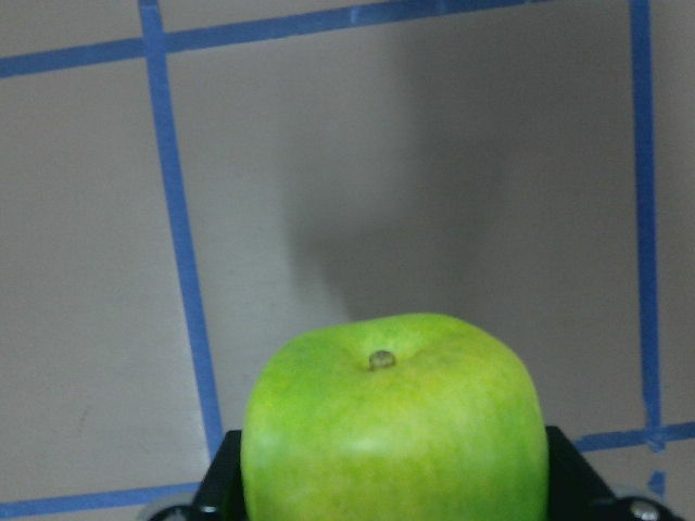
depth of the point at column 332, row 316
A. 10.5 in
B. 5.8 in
A

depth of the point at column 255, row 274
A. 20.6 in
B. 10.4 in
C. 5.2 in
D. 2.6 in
B

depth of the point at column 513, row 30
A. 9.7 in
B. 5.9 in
A

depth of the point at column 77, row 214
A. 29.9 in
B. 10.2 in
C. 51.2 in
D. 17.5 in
B

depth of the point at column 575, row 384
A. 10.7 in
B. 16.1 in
A

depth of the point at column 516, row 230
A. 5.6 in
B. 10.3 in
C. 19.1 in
B

